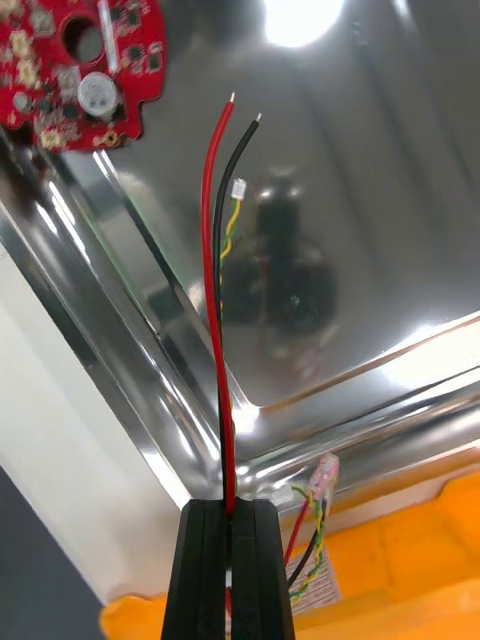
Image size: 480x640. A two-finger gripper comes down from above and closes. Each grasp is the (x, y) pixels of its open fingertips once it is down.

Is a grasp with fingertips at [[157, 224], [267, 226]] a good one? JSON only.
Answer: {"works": true}

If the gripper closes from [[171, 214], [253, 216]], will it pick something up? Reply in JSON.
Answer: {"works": true}

